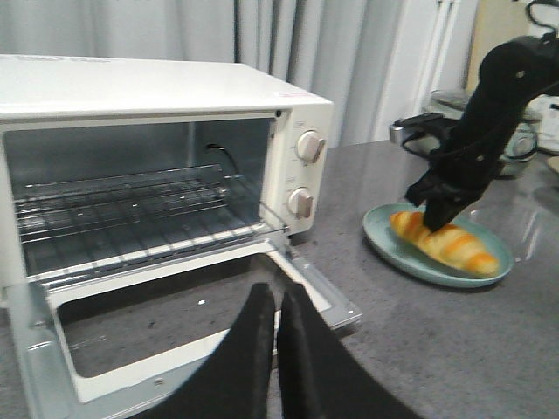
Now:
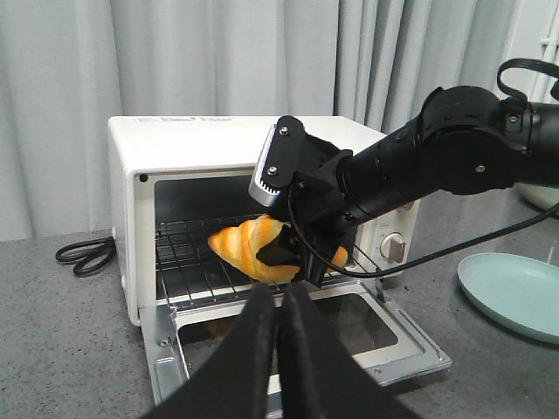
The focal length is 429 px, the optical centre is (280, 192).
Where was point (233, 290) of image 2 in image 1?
[121, 259]
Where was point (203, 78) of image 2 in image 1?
[78, 14]
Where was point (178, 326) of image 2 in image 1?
[56, 304]
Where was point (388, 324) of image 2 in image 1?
[297, 281]
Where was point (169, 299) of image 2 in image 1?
[41, 275]
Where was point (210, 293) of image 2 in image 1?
[94, 265]
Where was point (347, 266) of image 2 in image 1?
[253, 225]
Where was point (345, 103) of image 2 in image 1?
[248, 51]
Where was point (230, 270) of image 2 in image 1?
[117, 237]
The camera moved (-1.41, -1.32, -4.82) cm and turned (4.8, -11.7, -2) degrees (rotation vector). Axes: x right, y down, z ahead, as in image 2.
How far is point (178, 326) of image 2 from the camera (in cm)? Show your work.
Match in image 1: (56, 304)
Lens distortion: small
Corrected for the turn = (56, 304) rotated by (-4.8, 11.7, 2) degrees = (150, 327)
Parallax in x = 150 - 178 = -28 px
Pixels from centre = 150 - 280 = -130 px
Depth = (focal length * move right - pixels from centre * move ahead) / parallax = (429 * (-1.41) - (-130) * (-4.82)) / (-28) = (-604.89 - 626.6) / (-28) = -1231.49 / (-28) = 44.0 cm
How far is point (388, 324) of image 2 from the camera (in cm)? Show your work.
Match in image 1: (297, 281)
Lens distortion: small
Corrected for the turn = (297, 281) rotated by (-4.8, 11.7, 2) degrees = (384, 325)
Parallax in x = 384 - 388 = -4 px, too small to triangulate
Estimated depth ≈ 48.4 cm
